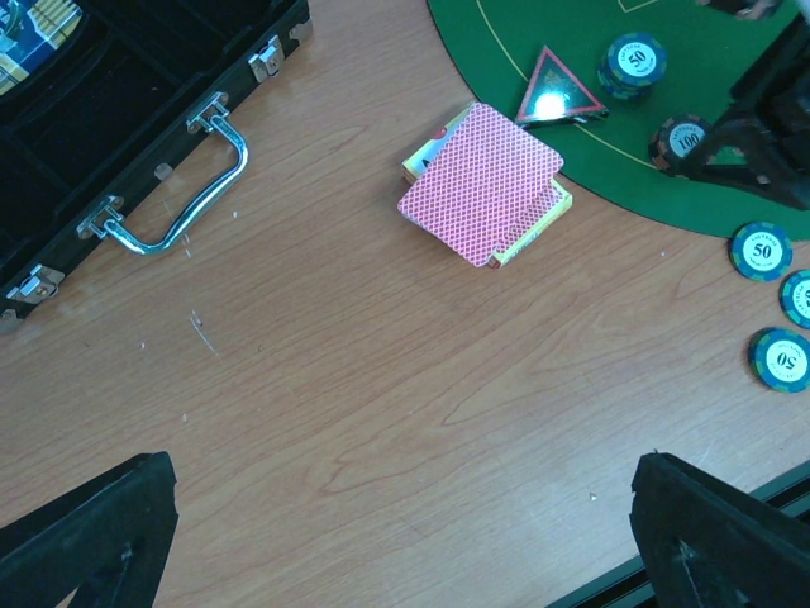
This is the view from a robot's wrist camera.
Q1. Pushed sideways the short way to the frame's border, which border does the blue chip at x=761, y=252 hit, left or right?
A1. right

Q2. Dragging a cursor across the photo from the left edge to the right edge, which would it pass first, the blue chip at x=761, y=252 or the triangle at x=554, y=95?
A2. the triangle

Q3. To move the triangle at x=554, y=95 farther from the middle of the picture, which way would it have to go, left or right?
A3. right

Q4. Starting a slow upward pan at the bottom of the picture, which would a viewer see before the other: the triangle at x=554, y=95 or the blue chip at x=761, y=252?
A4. the blue chip

